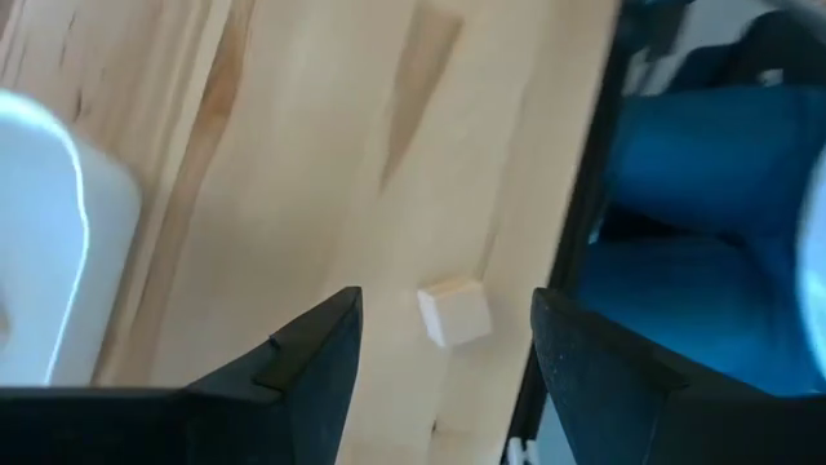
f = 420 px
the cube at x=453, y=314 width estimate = 4.0 cm
